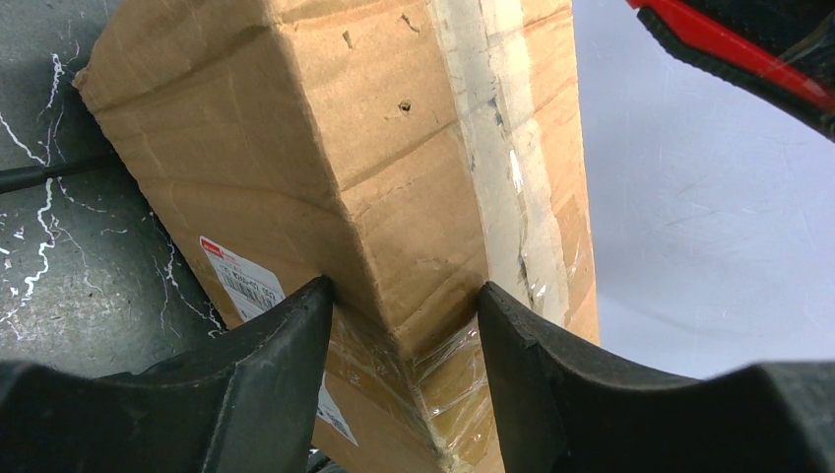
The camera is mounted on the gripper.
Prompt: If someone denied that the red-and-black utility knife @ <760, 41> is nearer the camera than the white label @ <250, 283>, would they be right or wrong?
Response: Wrong.

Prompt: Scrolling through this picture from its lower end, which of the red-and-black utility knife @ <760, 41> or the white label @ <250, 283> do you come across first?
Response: The white label.

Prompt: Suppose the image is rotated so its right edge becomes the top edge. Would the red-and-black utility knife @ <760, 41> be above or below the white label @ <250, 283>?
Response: Above.

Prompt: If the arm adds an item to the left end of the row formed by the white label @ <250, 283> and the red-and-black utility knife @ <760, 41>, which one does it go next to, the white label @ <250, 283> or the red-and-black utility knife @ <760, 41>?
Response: The white label.

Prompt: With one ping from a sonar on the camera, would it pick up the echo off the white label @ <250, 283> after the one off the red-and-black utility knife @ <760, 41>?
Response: Yes.

